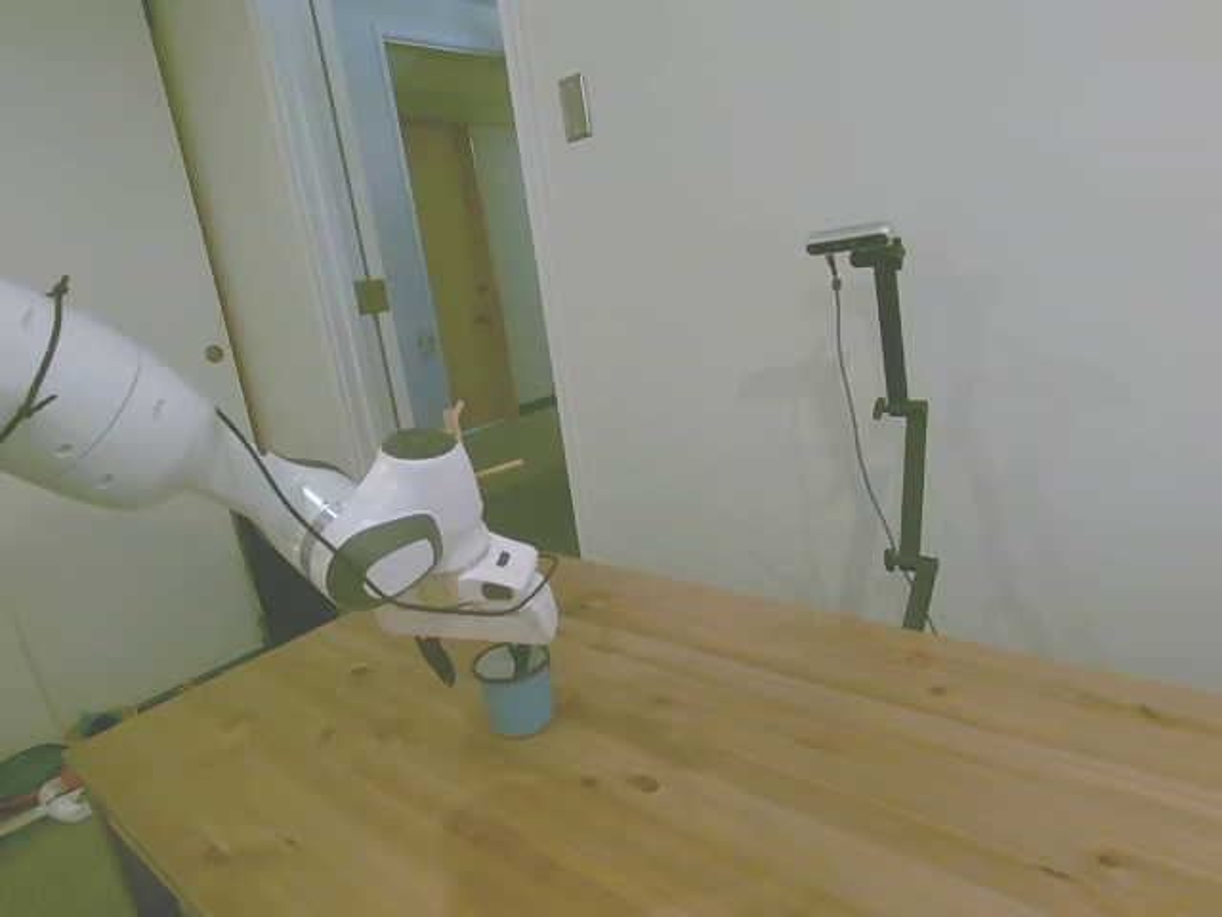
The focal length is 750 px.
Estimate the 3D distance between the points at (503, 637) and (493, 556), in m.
0.102
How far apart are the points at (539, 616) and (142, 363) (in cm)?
43.3
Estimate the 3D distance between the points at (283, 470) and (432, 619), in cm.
23.0
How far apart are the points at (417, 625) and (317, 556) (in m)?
0.205
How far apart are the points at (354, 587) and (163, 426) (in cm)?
21.7
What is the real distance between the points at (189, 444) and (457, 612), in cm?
36.6
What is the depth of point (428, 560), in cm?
68.6
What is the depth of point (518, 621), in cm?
79.4
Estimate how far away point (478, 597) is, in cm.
75.6
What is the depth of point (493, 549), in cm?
77.7
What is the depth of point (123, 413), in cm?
46.7
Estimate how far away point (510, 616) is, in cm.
79.2
